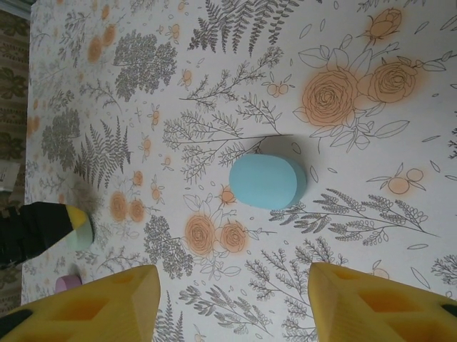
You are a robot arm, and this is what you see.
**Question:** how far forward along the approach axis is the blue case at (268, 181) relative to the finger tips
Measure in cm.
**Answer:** 11.2 centimeters.

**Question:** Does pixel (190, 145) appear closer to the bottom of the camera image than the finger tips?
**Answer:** No.

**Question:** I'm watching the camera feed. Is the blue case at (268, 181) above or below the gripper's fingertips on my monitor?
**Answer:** Above.

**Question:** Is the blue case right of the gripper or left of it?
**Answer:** Right.

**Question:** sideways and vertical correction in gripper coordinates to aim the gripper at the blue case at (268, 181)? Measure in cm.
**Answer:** 2.7 centimeters to the right, 2.2 centimeters down.

